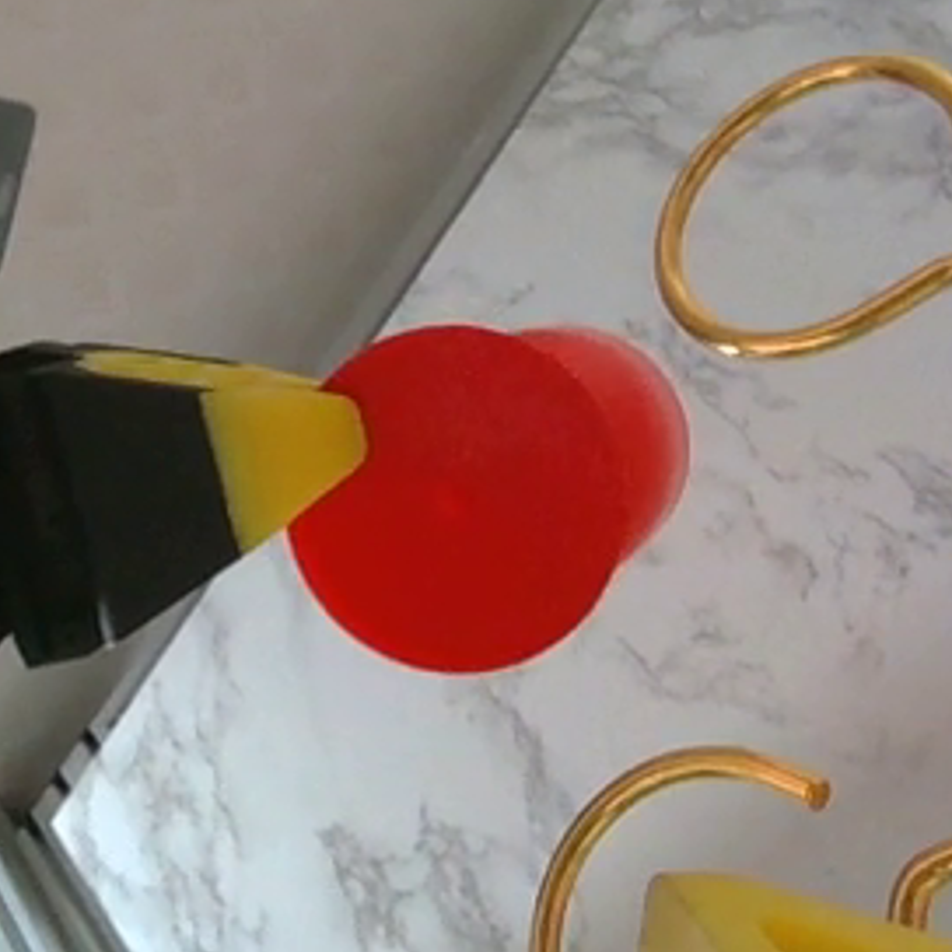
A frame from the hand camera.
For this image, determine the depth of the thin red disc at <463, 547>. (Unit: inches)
11.6 in
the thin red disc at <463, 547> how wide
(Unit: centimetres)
5.8 cm
